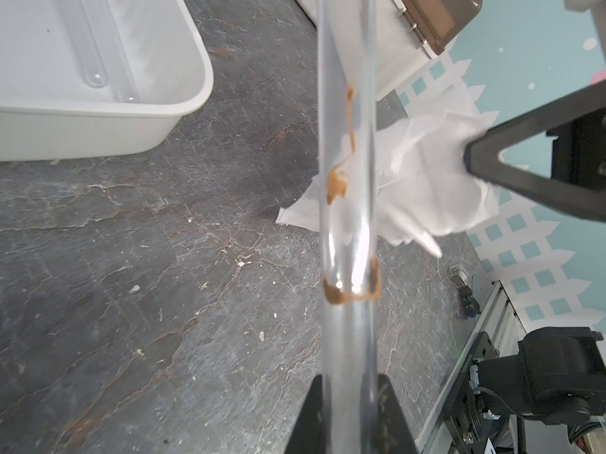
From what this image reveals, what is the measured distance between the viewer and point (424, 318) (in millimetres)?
373

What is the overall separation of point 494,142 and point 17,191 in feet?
0.818

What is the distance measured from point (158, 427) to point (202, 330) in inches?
2.02

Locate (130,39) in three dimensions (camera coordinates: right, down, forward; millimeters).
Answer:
(-136, -142, 262)

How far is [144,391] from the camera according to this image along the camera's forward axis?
179mm

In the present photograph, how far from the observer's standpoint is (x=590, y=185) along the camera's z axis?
0.427 ft

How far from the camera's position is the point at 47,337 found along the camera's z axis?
167 mm

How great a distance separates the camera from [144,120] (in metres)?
0.190

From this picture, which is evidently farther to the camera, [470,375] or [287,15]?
[287,15]

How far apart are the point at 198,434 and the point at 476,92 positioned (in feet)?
2.278

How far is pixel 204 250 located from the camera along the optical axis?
0.760 feet

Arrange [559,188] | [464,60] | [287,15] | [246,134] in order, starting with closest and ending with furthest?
[559,188]
[246,134]
[287,15]
[464,60]

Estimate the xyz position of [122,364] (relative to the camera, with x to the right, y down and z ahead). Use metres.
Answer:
(-0.096, 0.069, 0.178)

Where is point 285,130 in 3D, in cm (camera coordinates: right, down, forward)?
(-1.7, -10.4, 34.7)

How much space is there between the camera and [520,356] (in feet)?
1.081

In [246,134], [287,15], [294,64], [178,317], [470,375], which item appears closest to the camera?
[178,317]

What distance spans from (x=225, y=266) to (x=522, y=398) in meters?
0.354

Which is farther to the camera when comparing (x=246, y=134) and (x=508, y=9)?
(x=508, y=9)

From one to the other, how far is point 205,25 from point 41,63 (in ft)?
0.568

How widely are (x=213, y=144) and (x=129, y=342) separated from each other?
160mm

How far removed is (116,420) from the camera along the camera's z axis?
16.8 cm

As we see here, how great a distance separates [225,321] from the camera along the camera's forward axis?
220 mm

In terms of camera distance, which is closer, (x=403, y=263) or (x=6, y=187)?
(x=6, y=187)
